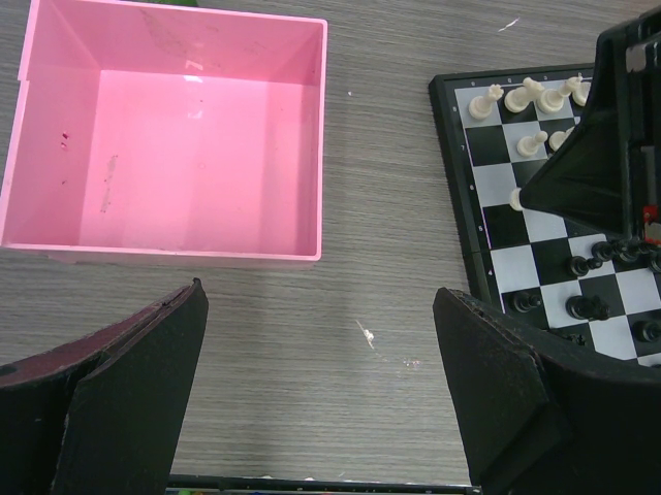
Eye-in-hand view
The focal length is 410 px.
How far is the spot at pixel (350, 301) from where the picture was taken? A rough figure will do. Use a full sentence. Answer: The camera's distance to the spot at pixel (350, 301) comes out to 293 mm.
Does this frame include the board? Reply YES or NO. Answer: YES
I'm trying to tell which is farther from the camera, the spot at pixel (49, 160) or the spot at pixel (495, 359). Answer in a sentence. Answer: As for the spot at pixel (49, 160) and the spot at pixel (495, 359), the farther away is the spot at pixel (49, 160).
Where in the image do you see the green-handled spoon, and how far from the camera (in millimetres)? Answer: I don't see any green-handled spoon in this image.
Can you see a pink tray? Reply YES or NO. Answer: YES
